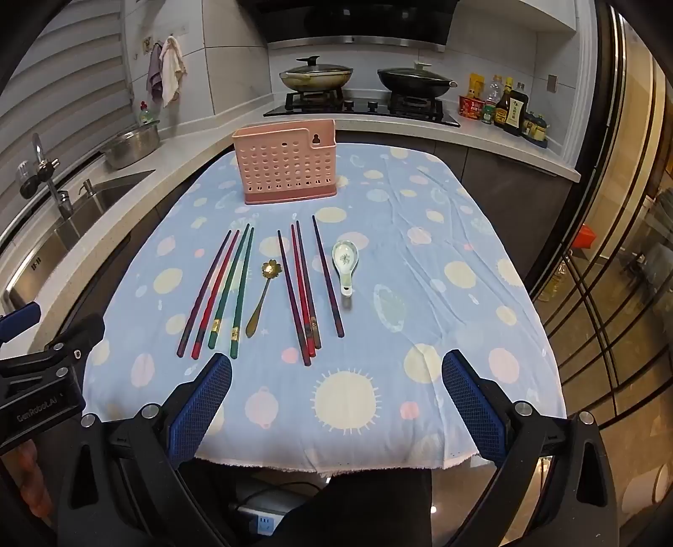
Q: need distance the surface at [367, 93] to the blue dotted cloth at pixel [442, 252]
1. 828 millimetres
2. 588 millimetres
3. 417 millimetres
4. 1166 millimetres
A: 4. 1166 millimetres
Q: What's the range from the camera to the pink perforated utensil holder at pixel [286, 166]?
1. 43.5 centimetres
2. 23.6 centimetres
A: 1. 43.5 centimetres
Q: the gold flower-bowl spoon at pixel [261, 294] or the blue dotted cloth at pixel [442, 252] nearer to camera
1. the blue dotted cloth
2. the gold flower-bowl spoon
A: 2. the gold flower-bowl spoon
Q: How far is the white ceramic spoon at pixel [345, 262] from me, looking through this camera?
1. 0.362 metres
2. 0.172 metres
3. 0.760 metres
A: 1. 0.362 metres
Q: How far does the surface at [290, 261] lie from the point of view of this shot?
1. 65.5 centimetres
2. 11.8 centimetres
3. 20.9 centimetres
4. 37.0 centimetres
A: 4. 37.0 centimetres
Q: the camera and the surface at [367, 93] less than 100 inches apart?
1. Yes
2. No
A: 1. Yes
